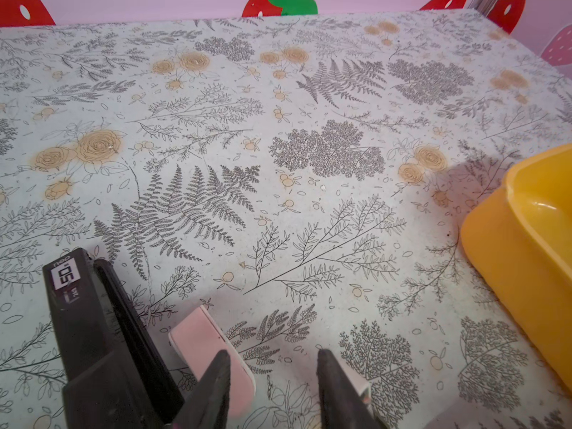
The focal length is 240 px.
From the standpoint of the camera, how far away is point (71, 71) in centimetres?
29.0

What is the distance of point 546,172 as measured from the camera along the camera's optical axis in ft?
0.80

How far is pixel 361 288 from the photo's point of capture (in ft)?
0.67

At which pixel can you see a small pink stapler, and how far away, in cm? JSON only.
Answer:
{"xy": [208, 343], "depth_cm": 13.7}

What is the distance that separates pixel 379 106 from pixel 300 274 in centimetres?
25.4

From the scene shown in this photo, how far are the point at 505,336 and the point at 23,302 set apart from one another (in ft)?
1.23

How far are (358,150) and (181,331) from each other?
248 millimetres

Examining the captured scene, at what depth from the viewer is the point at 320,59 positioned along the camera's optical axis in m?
0.38

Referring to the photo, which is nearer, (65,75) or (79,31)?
(65,75)

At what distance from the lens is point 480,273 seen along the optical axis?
0.22 metres

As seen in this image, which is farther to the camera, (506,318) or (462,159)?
(462,159)

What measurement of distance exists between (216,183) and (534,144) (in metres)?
0.42

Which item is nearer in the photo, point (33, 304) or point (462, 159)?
point (33, 304)

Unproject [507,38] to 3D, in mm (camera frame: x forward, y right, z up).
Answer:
(502, 429, 320)

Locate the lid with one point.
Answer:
[364, 387]

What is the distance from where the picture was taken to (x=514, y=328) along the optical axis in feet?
0.67

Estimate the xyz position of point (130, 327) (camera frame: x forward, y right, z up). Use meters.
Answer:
(0.157, -0.107, -0.073)

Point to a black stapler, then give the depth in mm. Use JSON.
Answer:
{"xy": [91, 334], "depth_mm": 120}

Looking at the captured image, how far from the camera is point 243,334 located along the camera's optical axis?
0.17 meters

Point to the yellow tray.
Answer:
[536,230]

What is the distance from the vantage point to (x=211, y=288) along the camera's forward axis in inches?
7.32
